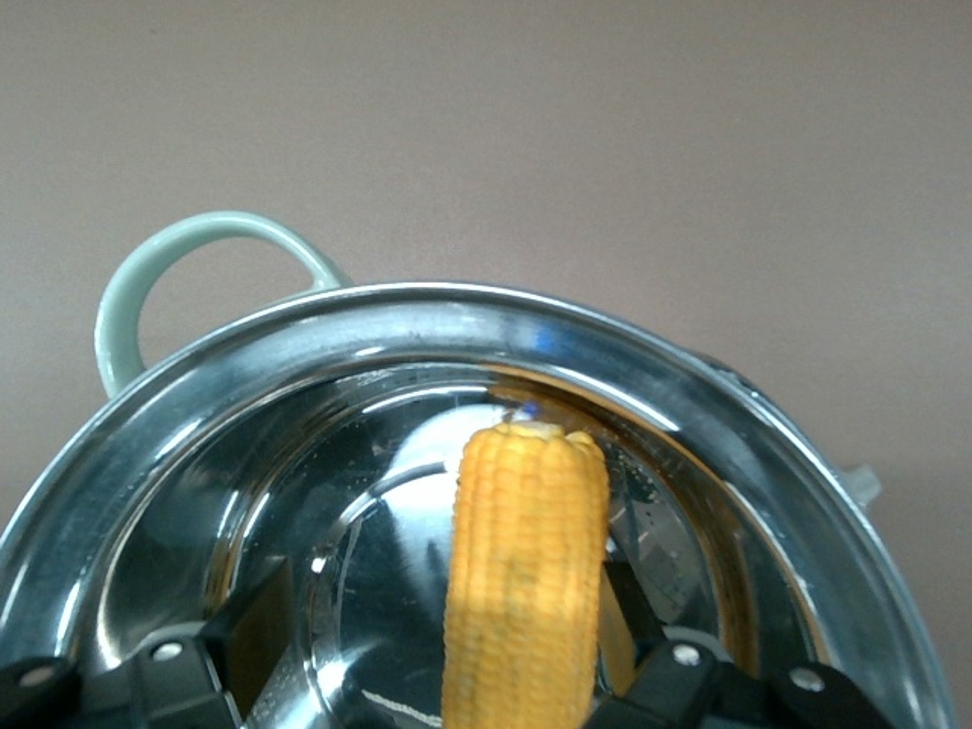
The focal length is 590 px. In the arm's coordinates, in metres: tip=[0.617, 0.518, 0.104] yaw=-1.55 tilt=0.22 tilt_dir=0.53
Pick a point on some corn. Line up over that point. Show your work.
Corn: pixel (532, 501)
Where the gripper would land: (451, 580)
Error right in the picture ~ 0.023 m
Error up in the picture ~ 0.024 m
Picture right, in the arm's axes = (cos(yaw), sin(yaw)) = (cos(-1.55), sin(-1.55)) = (0.021, -1.000)
Picture up, in the arm's axes = (-sin(yaw), cos(yaw)) = (1.000, 0.021)
Move = error right * picture right + error up * picture up = 0.023 * (0.021, -1.000) + 0.024 * (1.000, 0.021) = (0.024, -0.022) m
New position = tip + move = (0.617, 0.518) + (0.024, -0.022) = (0.641, 0.496) m
Length of the move = sqrt(0.024**2 + (-0.022)**2) = 0.033 m
Already lined up (within 0.02 m)? 0.033 >= 0.02, so no
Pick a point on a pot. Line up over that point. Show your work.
Pot: pixel (301, 433)
Where the gripper would land: (451, 580)
Error right in the picture ~ -0.058 m
Error up in the picture ~ 0.040 m
Picture right, in the arm's axes = (cos(yaw), sin(yaw)) = (cos(-1.55), sin(-1.55)) = (0.021, -1.000)
Picture up, in the arm's axes = (-sin(yaw), cos(yaw)) = (1.000, 0.021)
Move = error right * picture right + error up * picture up = -0.058 * (0.021, -1.000) + 0.040 * (1.000, 0.021) = (0.039, 0.059) m
New position = tip + move = (0.617, 0.518) + (0.039, 0.059) = (0.656, 0.577) m
Length of the move = sqrt(0.039**2 + 0.059**2) = 0.071 m
Already lined up (within 0.02 m)? 0.071 >= 0.02, so no
